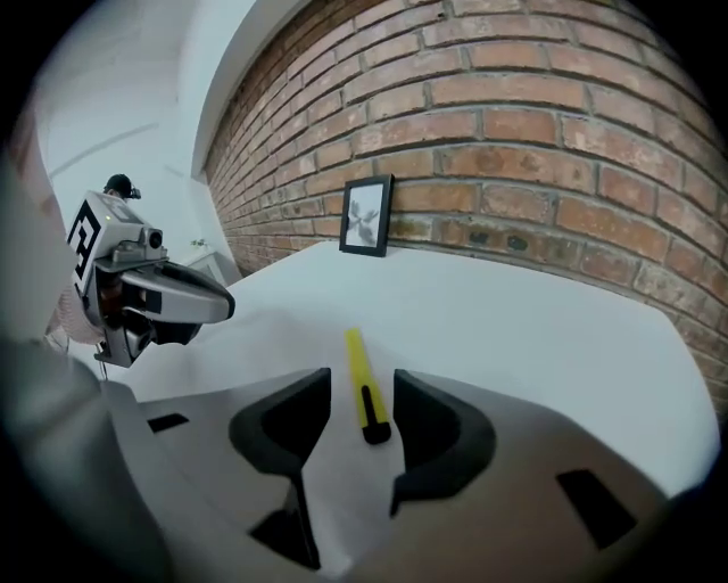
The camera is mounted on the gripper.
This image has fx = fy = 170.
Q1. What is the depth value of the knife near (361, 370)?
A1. The camera is 131 mm from the knife near (361, 370).

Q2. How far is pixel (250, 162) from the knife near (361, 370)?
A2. roughly 853 mm

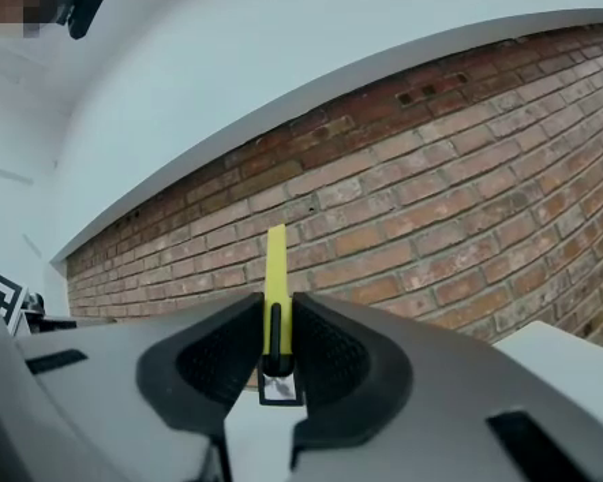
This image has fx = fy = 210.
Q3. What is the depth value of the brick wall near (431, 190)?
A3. The camera is 419 mm from the brick wall near (431, 190).

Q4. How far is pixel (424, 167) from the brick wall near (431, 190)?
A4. roughly 57 mm

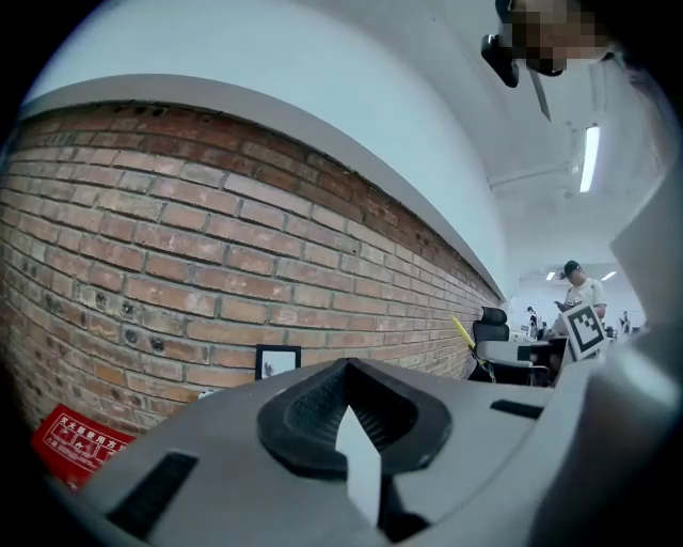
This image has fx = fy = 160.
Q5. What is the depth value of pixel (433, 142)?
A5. The camera is 609 mm from pixel (433, 142).

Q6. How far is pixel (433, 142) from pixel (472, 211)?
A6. roughly 529 mm

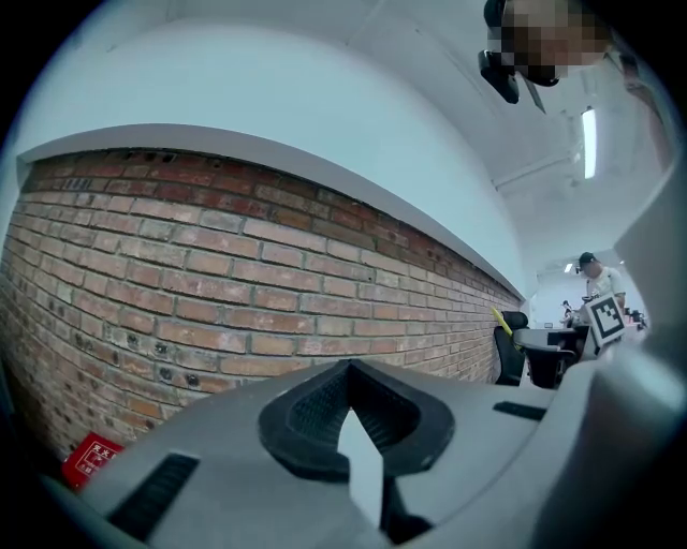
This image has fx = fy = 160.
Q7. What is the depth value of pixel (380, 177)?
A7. The camera is 429 mm from pixel (380, 177).

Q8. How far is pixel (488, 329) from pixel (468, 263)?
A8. roughly 644 mm

